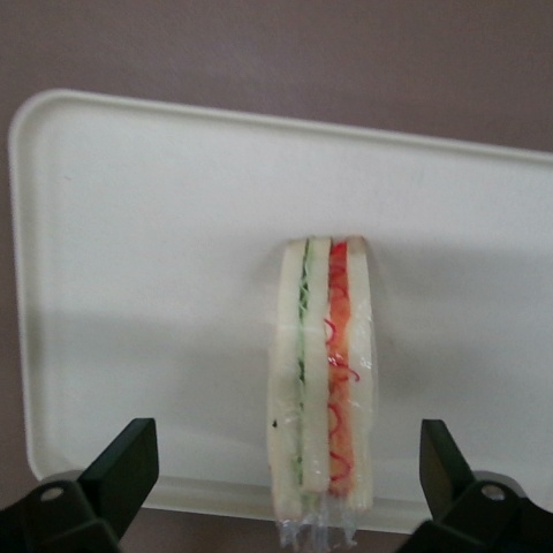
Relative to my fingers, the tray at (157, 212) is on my left.
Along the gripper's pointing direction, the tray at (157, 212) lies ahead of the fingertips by 4.6 inches.
